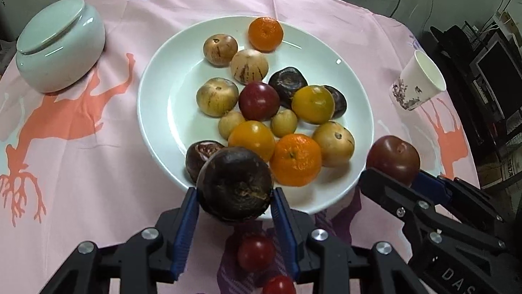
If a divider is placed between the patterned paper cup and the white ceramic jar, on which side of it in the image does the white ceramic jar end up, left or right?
Left.
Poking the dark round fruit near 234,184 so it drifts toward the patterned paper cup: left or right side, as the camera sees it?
Left.
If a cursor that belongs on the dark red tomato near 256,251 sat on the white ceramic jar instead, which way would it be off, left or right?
Left.
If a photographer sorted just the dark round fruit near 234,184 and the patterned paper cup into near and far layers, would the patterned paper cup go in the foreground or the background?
The background.
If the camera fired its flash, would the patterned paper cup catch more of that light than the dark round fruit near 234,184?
No.
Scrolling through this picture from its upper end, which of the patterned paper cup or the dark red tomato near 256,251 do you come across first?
The patterned paper cup.
